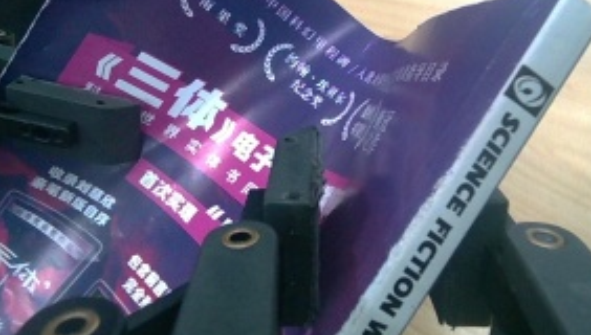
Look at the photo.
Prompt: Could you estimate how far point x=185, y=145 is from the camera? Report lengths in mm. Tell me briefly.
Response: Point x=185, y=145 appears at a camera distance of 166 millimetres.

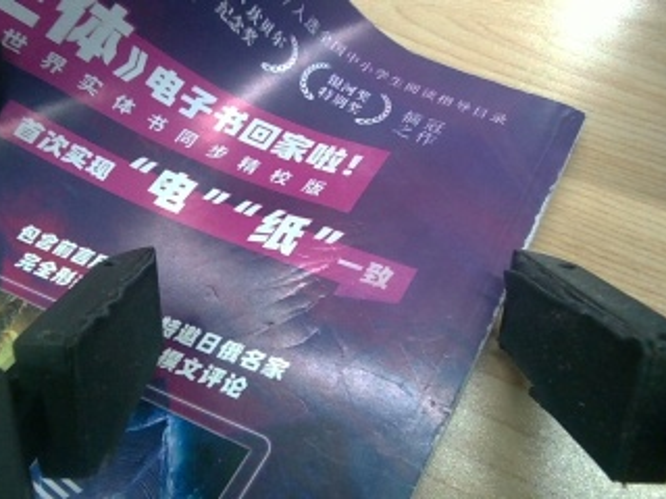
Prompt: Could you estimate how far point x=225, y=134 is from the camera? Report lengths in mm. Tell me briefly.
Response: Point x=225, y=134 appears at a camera distance of 129 millimetres.

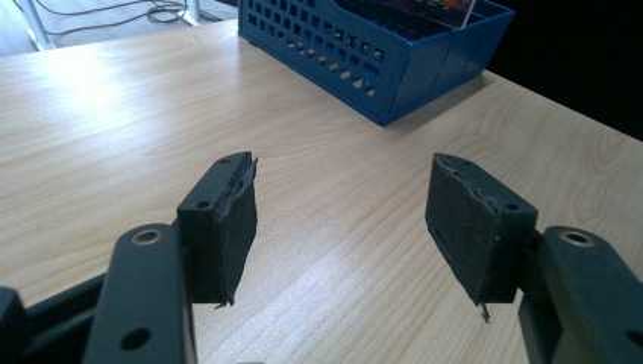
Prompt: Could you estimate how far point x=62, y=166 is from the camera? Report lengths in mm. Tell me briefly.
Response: Point x=62, y=166 appears at a camera distance of 241 millimetres.

